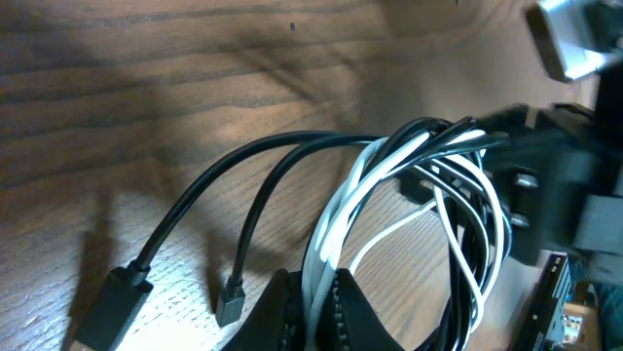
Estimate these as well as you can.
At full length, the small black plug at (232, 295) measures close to 2.1 cm.
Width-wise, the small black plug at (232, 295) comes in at 1.2 cm.
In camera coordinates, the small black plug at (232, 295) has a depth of 14.8 cm.
